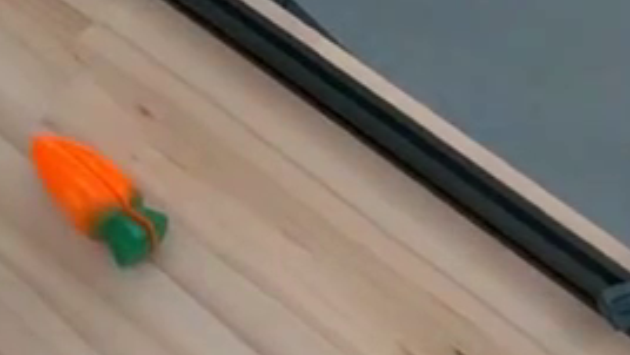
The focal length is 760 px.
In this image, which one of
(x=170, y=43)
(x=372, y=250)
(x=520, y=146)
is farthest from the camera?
(x=520, y=146)

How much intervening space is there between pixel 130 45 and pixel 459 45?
1070mm

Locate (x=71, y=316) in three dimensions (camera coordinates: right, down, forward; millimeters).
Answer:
(-131, 75, 398)

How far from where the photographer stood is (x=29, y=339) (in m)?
0.39

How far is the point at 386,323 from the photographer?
417 mm

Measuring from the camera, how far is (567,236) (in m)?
0.43

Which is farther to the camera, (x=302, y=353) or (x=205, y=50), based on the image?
(x=205, y=50)

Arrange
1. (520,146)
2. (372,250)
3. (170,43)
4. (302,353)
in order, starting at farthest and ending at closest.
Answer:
1. (520,146)
2. (170,43)
3. (372,250)
4. (302,353)

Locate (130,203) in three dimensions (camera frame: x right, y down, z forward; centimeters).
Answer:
(-9.7, 1.3, 39.6)

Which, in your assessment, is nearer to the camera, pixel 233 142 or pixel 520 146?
pixel 233 142

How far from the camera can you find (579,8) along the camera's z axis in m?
1.52

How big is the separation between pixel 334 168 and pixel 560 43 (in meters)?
1.14

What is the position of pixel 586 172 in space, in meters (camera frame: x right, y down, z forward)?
(0.440, -0.001, 1.395)

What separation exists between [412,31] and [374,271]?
1.09 metres

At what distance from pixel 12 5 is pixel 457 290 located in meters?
0.32

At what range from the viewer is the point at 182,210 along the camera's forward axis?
0.43 m

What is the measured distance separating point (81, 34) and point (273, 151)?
14.2cm

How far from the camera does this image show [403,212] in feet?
1.45

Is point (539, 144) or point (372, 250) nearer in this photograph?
point (372, 250)

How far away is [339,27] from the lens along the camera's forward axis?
1.46 m

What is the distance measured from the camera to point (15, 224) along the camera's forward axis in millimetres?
415

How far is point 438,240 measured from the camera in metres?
0.44
